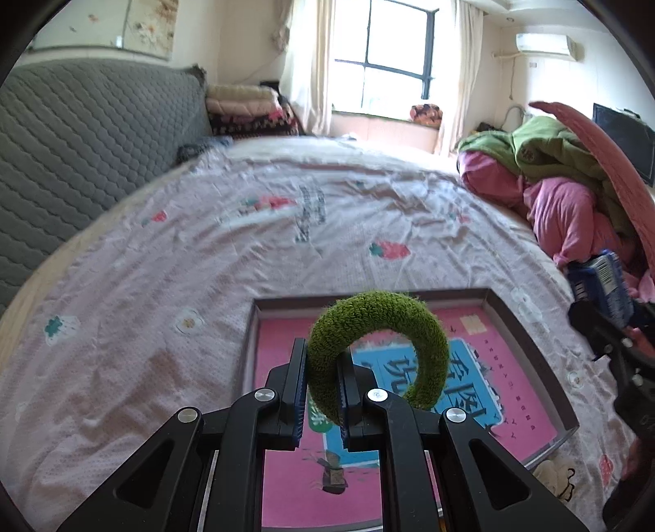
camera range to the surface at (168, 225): 416 millimeters.
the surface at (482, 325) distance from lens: 271 millimeters.
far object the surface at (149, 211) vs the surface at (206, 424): The surface at (149, 211).
